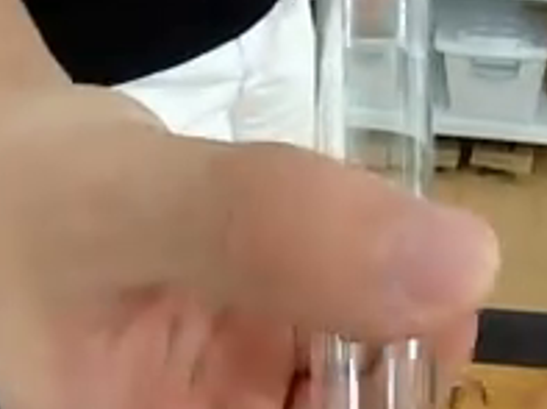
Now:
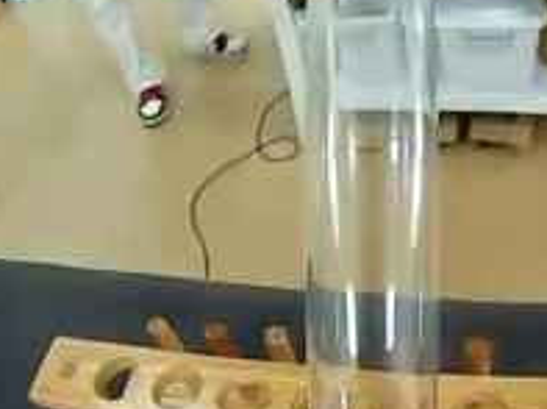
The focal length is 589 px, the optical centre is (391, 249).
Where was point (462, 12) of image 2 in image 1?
[471, 39]
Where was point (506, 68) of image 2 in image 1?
[511, 97]
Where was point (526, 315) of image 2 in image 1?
[512, 322]
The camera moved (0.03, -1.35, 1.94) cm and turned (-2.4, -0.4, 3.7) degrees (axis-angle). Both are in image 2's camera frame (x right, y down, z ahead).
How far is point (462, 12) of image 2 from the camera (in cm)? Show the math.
Match in image 1: (471, 39)
Lens distortion: too large to triangulate
Estimated depth ≈ 138.6 cm
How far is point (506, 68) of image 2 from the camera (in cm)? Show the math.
Match in image 1: (511, 97)
Lens distortion: too large to triangulate
Estimated depth ≈ 145.3 cm
